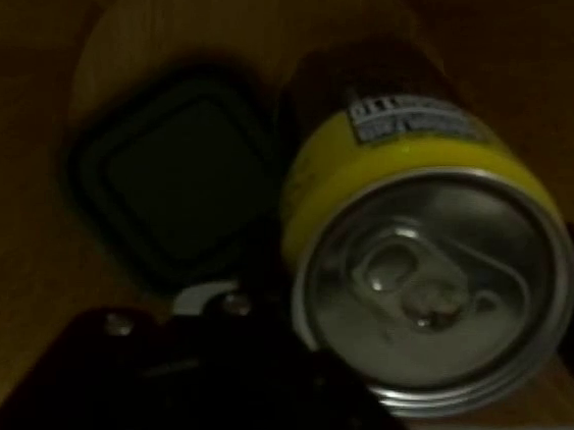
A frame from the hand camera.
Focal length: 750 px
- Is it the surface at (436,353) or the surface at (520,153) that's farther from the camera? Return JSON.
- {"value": "surface at (520,153)"}
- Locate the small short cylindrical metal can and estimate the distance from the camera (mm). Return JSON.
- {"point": [418, 253], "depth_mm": 142}
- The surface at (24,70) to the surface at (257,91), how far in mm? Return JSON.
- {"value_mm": 87}
